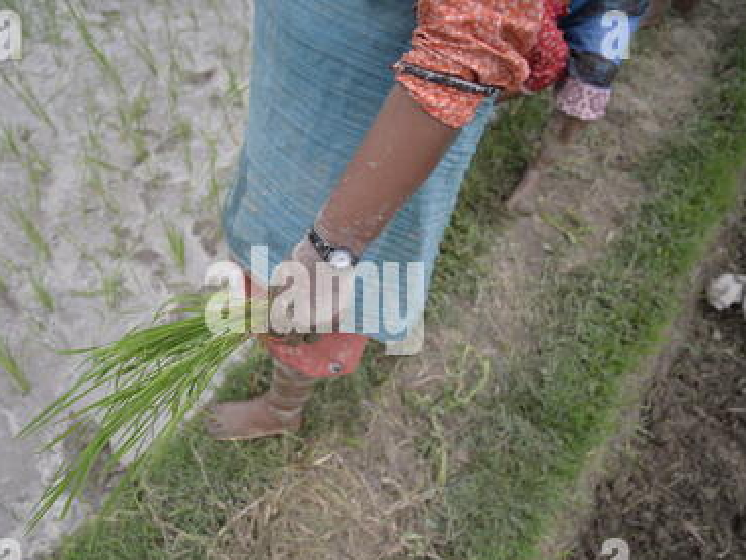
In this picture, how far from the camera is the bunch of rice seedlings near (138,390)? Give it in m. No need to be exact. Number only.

0.81

